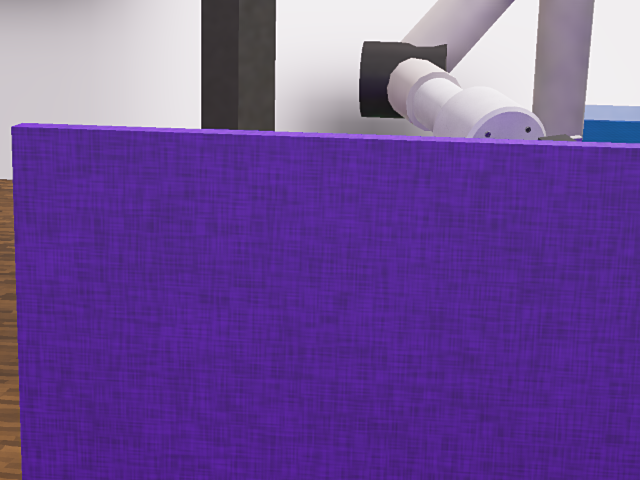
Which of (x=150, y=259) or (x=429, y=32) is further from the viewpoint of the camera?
(x=429, y=32)

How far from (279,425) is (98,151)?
0.197 m

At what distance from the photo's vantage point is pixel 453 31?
1.142 m

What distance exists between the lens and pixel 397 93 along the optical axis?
1.108 m

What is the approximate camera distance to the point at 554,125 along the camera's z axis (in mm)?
1298

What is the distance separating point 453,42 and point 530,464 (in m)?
0.497

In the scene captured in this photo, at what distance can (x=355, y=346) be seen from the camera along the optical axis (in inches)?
29.65

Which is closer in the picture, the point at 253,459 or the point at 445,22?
the point at 253,459

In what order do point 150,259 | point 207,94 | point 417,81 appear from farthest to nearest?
point 207,94 > point 417,81 > point 150,259

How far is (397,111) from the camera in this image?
1.131 meters

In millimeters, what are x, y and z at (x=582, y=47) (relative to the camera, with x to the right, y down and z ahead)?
(261, -191, 1255)

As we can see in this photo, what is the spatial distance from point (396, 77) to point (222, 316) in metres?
0.424

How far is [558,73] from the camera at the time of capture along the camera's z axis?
1.267m

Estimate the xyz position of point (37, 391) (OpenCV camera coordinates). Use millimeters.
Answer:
(-175, 94, 781)

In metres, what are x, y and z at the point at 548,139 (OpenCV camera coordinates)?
(0.175, -0.077, 0.968)

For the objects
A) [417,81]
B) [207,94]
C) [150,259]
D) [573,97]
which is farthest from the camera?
[207,94]

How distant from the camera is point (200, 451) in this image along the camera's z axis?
77.8 centimetres

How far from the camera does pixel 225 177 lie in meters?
0.740

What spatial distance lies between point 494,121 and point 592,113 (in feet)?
12.032

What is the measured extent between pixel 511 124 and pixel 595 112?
369.7cm

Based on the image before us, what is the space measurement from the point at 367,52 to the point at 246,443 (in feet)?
1.556

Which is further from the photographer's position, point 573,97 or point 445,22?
point 573,97

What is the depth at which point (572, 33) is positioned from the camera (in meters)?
1.243
